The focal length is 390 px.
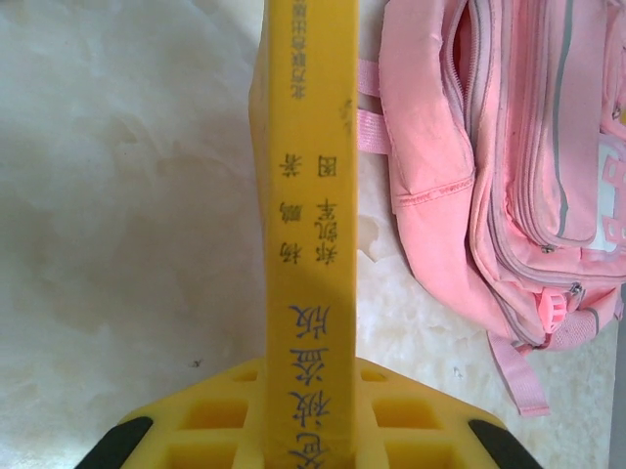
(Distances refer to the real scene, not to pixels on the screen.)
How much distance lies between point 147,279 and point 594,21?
15.72 inches

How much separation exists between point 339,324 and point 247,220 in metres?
0.153

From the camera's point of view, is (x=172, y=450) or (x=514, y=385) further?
(x=514, y=385)

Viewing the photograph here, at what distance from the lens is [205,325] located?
0.186m

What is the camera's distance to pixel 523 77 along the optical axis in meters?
0.258

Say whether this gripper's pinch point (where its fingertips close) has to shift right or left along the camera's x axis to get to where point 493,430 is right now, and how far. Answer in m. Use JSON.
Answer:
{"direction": "right", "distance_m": 0.029}

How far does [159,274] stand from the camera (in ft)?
0.571

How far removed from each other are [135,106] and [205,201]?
52 millimetres

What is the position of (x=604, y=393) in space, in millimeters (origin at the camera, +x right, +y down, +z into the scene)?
(431, 225, 550)

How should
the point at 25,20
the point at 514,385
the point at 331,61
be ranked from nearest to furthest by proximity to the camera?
the point at 331,61
the point at 25,20
the point at 514,385

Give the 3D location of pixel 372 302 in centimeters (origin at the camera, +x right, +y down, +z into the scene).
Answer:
(4.4, 4.3, 25.8)

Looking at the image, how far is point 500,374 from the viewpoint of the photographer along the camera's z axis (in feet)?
1.196

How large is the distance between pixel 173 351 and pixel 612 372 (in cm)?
67.7

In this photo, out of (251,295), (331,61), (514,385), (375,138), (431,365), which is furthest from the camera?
(514,385)

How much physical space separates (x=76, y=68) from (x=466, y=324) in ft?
1.060

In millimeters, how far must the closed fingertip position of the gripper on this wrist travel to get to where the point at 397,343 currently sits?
195

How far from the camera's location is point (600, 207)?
1.169 feet

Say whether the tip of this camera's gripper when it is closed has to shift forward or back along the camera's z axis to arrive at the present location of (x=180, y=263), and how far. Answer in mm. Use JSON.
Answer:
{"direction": "forward", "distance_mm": 86}

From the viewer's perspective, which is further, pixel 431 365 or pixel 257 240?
pixel 431 365

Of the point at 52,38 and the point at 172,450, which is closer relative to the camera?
the point at 172,450

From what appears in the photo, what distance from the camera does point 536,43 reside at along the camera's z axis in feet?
0.847

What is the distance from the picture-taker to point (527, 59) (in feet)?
0.845

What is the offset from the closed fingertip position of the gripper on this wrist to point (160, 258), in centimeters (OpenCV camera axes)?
(-6.7, -2.5, 8.1)

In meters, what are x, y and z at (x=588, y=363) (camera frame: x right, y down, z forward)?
(0.381, 0.171, 0.514)

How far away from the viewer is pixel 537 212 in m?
0.270

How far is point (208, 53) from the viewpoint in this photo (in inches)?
7.58

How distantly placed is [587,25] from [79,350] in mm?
419
